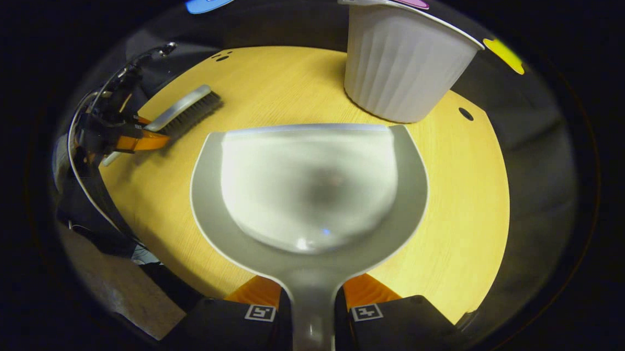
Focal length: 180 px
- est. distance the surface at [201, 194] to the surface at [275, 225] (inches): 3.0
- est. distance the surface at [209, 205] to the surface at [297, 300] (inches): 4.6
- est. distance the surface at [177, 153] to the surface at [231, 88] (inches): 8.0
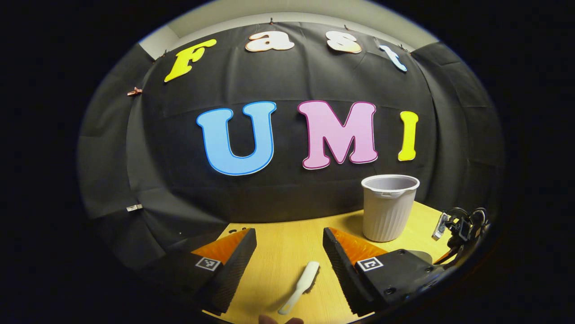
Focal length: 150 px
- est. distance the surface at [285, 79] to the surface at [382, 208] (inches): 23.1
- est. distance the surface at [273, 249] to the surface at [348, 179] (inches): 16.4
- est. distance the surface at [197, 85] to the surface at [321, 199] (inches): 29.0
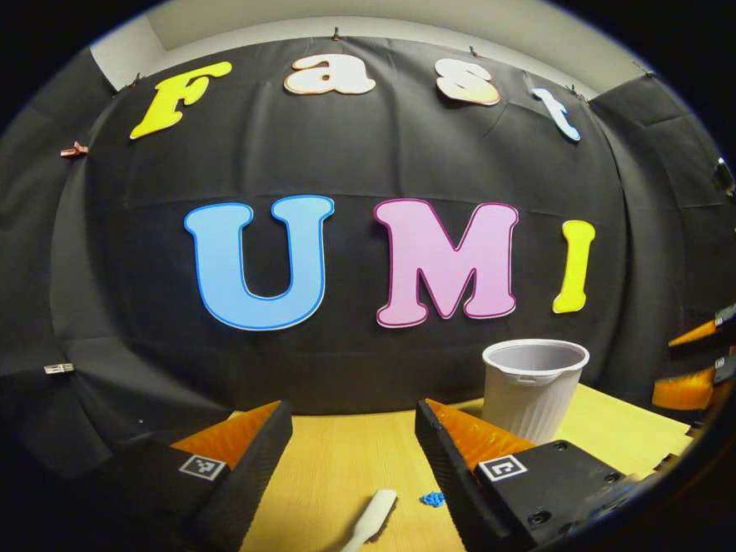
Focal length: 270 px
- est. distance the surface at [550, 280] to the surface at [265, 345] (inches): 27.5
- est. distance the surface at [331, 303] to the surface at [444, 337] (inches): 10.0
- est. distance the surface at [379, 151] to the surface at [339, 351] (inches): 18.1
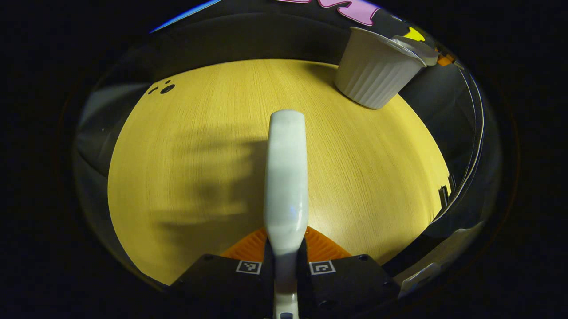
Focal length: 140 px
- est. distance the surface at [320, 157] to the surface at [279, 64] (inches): 12.7
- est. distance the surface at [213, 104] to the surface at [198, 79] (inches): 5.8
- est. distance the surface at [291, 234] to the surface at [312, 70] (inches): 16.9
